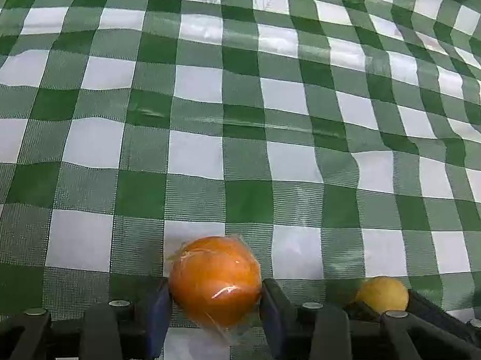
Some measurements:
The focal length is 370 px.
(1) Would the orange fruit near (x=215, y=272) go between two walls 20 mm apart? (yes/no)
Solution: no
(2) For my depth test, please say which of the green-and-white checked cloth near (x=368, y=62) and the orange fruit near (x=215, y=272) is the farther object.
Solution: green-and-white checked cloth
